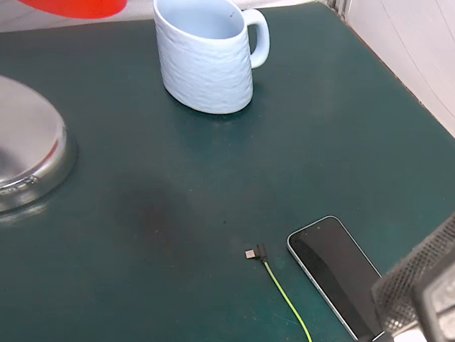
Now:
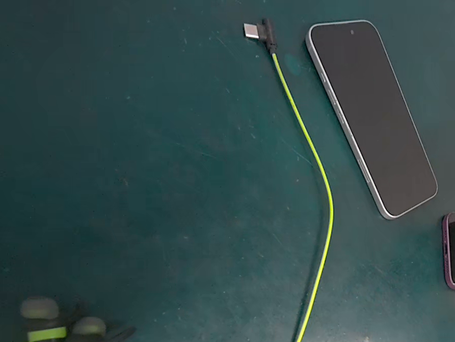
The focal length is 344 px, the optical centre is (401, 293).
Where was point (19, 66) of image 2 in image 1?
[121, 324]
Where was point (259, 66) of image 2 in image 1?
[256, 273]
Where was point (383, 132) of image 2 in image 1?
[351, 284]
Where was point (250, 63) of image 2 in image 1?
[250, 272]
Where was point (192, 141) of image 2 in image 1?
[215, 335]
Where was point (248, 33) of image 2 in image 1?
[248, 256]
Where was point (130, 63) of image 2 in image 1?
[178, 301]
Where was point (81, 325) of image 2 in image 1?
out of view
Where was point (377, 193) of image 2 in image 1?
[351, 329]
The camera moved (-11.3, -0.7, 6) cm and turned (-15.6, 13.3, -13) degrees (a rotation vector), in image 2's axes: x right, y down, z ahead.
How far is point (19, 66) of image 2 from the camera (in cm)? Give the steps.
Same point in image 1: (121, 324)
Lens distortion: small, but non-square pixels can throw off triangulation
Estimated depth ~ 16.5 cm
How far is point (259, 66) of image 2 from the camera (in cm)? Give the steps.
Same point in image 1: (256, 273)
Lens distortion: small, but non-square pixels can throw off triangulation
Estimated depth ~ 23.7 cm
